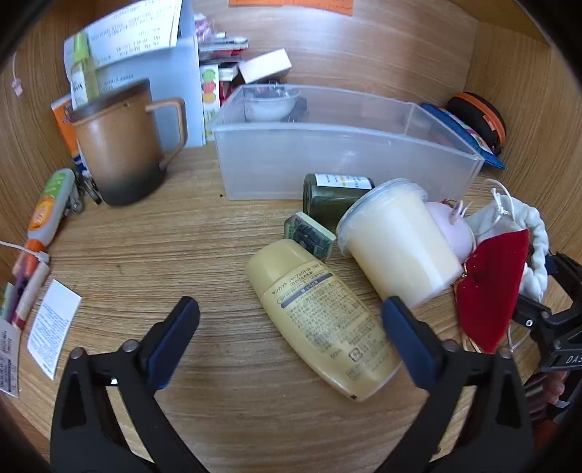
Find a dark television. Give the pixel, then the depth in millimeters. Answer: I don't see any dark television in this image.
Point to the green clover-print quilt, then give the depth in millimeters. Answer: I can't spot any green clover-print quilt.
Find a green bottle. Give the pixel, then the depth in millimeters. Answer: (335,197), 150 mm
